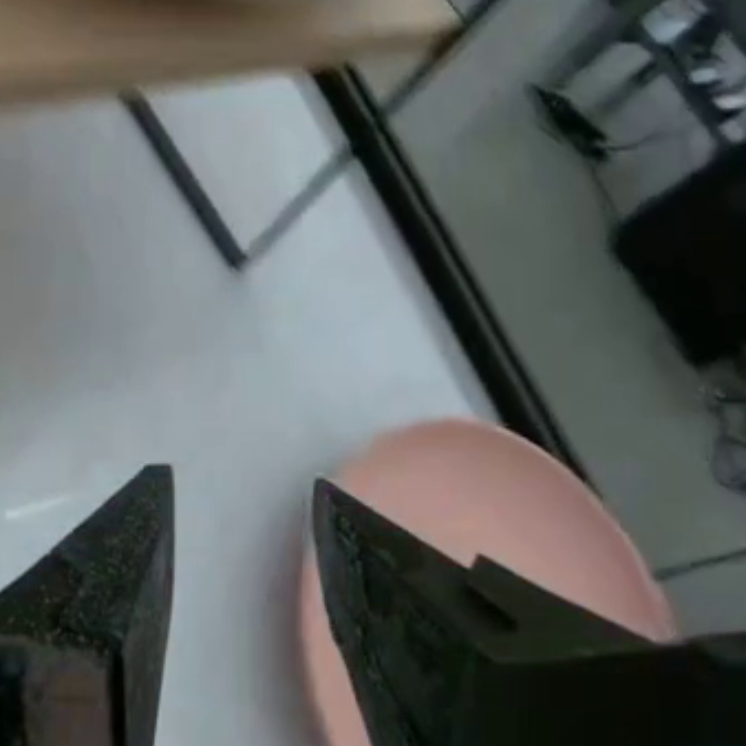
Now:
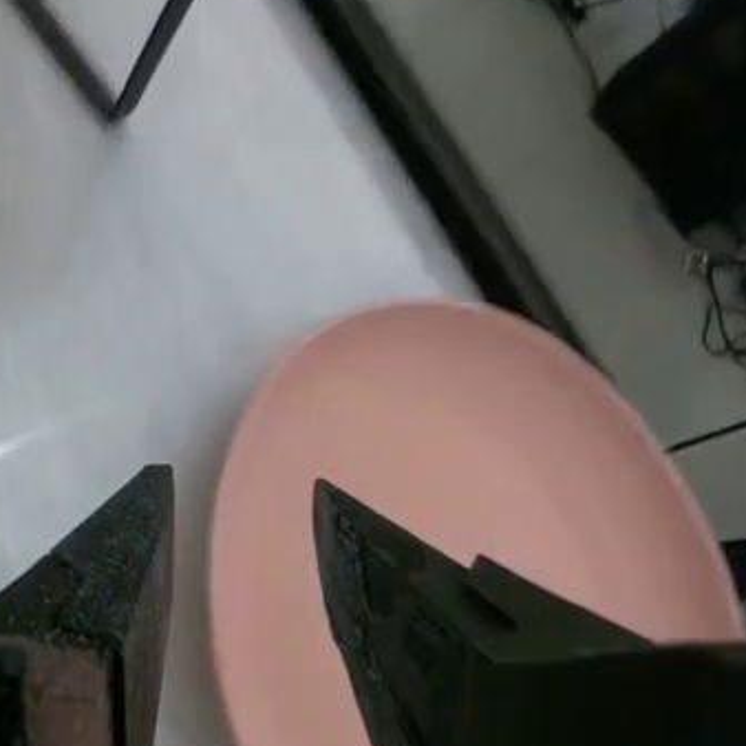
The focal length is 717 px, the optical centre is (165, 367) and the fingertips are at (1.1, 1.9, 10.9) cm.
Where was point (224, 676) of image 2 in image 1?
[326, 721]
